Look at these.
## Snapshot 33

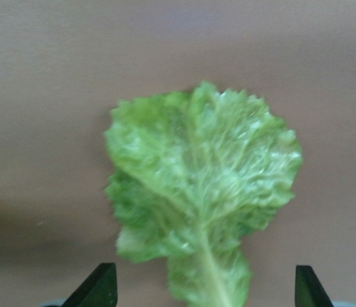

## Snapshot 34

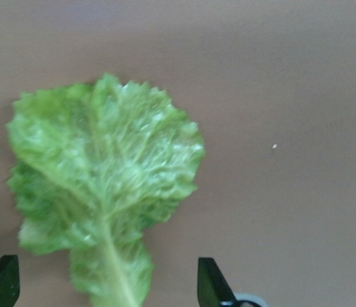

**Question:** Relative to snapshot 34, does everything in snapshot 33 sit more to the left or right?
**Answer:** right

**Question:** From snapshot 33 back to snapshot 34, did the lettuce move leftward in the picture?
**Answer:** yes

